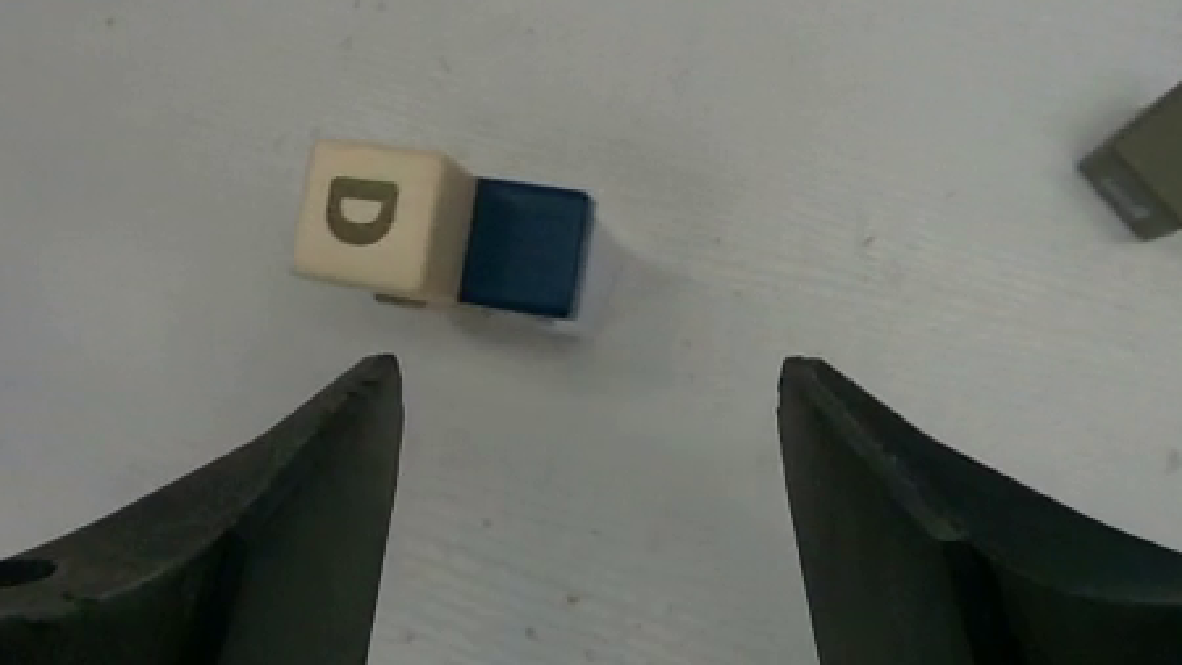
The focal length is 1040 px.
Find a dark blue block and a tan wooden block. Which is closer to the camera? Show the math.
Dark blue block: pixel (526, 248), depth ≈ 23.4 cm
Tan wooden block: pixel (387, 211), depth ≈ 20.9 cm
Compare the depths: 20.9 < 23.4
Closer to the camera: tan wooden block
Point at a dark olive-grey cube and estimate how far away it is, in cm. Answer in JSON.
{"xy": [1180, 156], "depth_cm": 26.1}
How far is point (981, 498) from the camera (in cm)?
9.2
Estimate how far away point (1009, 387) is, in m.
0.29
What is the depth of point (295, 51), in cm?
33.4
